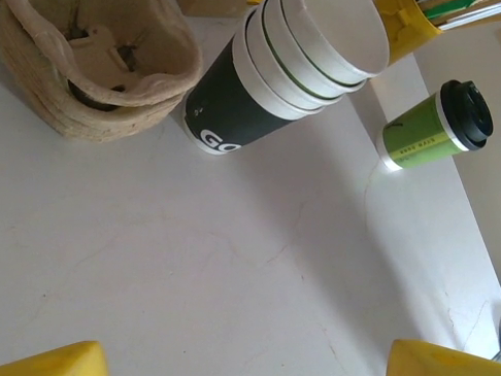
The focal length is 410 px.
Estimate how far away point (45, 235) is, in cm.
26.2
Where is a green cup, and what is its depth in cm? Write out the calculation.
Pixel: (451, 124)
Edges: (426, 100), (441, 157)
Apparent size = sqrt((441 - 426)^2 + (157 - 100)^2) = 59 px
Physical size: about 7.2 cm
Depth = focal length * physical size / apparent size = 410 * 7.2 / 59 = 50.0 cm
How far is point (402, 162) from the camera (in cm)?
53.7
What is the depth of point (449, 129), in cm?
46.2
